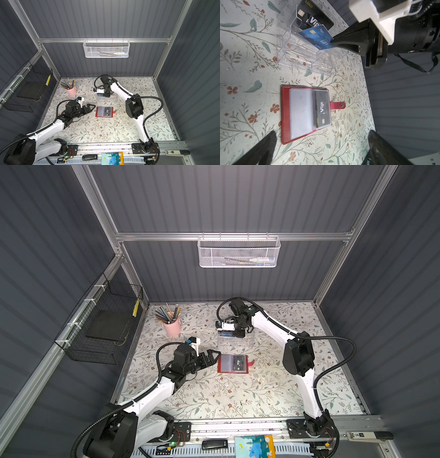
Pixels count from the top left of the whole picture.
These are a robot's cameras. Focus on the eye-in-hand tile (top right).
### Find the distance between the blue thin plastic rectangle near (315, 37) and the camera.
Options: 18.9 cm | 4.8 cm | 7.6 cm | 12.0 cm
18.9 cm

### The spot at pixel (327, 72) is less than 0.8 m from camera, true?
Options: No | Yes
Yes

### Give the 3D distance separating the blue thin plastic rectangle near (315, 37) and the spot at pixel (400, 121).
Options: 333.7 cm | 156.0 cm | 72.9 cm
72.9 cm

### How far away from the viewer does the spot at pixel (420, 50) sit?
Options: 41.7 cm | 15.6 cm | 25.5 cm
15.6 cm

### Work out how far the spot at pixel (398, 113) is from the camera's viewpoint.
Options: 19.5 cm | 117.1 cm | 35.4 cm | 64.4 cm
64.4 cm

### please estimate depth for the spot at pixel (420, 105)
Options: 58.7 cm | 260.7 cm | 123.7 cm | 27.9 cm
58.7 cm

